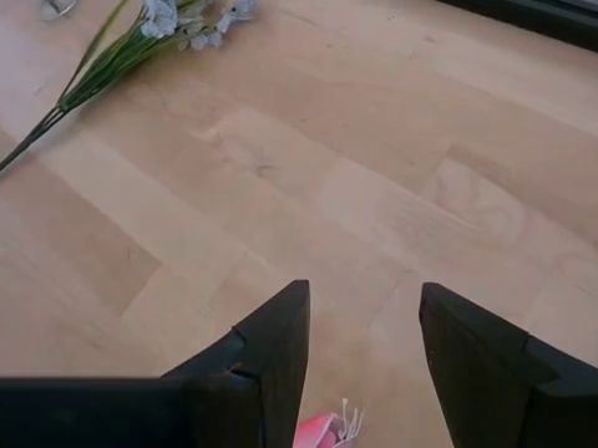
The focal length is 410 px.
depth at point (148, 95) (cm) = 37.7
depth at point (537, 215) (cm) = 24.7
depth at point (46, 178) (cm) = 37.2
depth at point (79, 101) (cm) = 38.1
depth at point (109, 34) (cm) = 42.4
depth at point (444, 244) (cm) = 25.6
